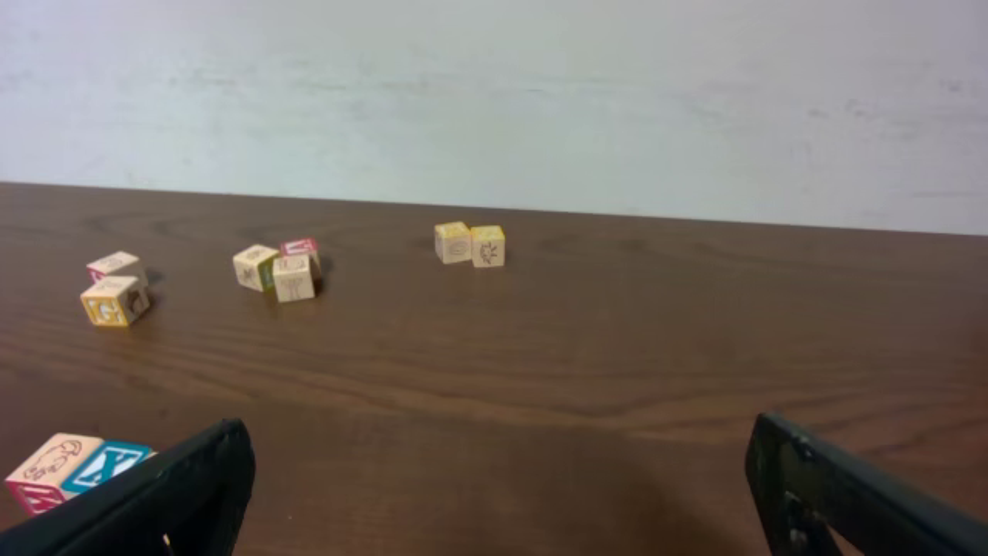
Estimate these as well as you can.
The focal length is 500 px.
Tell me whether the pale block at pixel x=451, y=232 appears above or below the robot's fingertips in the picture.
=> above
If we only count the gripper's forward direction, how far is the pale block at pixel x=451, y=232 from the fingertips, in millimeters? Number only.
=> 387
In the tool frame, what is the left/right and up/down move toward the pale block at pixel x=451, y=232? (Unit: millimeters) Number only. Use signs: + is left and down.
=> (39, 92)
